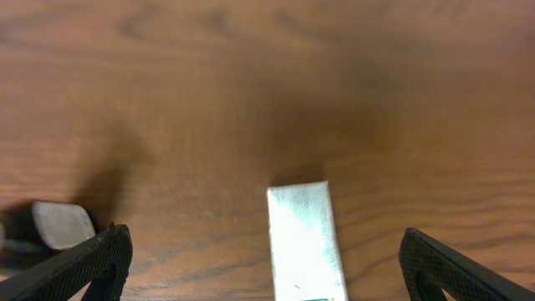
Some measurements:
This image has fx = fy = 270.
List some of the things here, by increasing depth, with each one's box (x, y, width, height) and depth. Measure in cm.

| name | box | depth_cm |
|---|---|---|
| black and silver object | [0, 200, 95, 76] | 16.6 |
| white rectangular box | [268, 181, 80, 120] | 20.5 |

